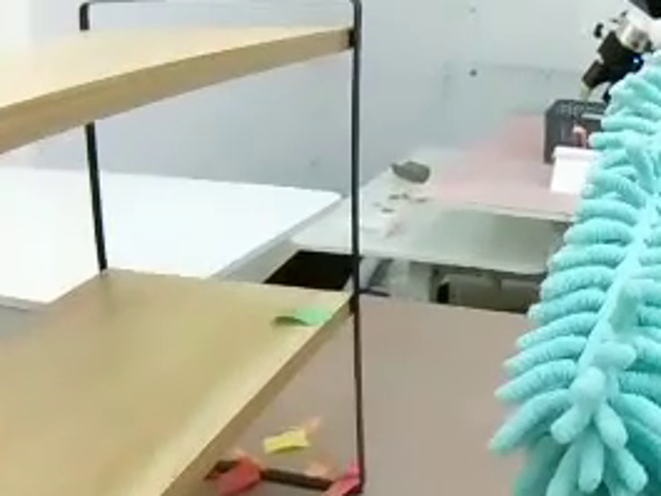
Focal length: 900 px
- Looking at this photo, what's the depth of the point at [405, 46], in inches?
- The depth is 139.3 inches.
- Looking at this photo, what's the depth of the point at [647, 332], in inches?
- The depth is 10.3 inches.
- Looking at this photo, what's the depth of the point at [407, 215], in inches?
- The depth is 88.7 inches.
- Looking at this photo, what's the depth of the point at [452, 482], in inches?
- The depth is 26.5 inches.
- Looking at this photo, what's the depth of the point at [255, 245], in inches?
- The depth is 49.4 inches.
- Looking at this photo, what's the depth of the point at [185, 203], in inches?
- The depth is 58.1 inches.
